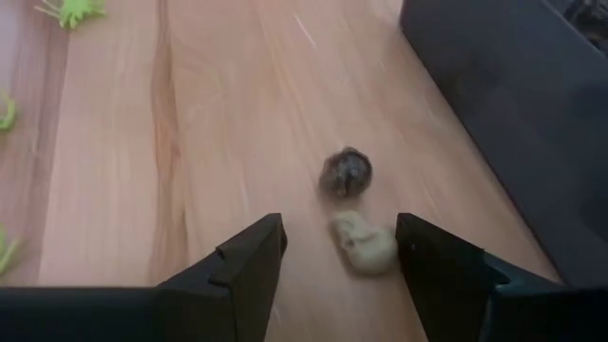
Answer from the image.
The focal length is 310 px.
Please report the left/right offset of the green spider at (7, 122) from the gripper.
The left-right offset of the green spider at (7, 122) with respect to the end effector is 13.0 centimetres to the left.

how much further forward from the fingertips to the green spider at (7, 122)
Projected onto the approach axis, the distance from the fingertips to the green spider at (7, 122) comes to 2.5 centimetres.

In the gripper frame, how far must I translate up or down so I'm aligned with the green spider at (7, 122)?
The gripper's vertical error to the green spider at (7, 122), expressed in its own frame, is 3.1 centimetres up.

